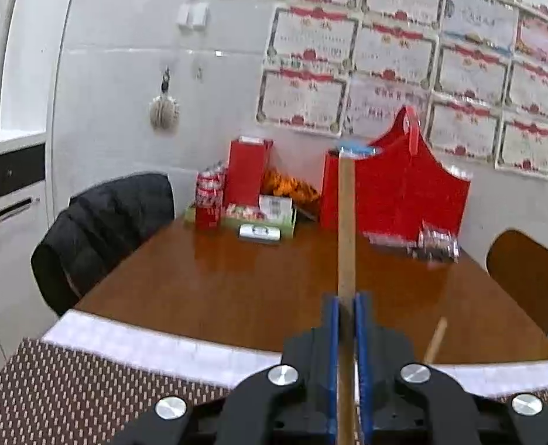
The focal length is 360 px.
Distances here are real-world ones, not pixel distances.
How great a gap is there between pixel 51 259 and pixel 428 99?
1103 mm

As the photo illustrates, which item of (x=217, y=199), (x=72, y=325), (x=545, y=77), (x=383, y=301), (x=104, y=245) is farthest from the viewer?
(x=545, y=77)

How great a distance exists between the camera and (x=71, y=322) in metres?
0.456

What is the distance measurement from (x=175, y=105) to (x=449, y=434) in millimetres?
1199

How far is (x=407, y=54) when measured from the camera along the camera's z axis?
38.67 inches

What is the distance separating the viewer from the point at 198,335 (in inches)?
19.16

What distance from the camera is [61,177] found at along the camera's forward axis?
4.076ft

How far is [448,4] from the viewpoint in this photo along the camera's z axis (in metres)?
0.907

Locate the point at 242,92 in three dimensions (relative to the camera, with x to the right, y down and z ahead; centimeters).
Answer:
(-10.8, -40.3, 108.2)

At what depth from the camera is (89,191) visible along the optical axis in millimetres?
751

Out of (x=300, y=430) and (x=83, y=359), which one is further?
(x=83, y=359)

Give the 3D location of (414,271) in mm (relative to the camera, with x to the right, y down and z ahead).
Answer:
(317, 113, 770)

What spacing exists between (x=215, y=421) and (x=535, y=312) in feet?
3.022

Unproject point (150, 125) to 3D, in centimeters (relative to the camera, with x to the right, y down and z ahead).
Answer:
(-42.9, -32.1, 114.5)

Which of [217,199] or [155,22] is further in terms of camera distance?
[155,22]

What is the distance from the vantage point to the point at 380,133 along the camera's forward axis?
107.1 centimetres

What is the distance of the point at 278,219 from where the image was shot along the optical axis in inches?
37.71

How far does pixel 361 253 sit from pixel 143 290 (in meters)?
0.512

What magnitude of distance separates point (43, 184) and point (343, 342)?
1455mm

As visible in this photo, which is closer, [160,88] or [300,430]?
[300,430]

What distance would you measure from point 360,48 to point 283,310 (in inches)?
32.80

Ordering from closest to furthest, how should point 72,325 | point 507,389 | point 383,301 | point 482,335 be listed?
1. point 507,389
2. point 72,325
3. point 482,335
4. point 383,301

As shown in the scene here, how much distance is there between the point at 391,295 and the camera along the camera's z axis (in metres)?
0.657
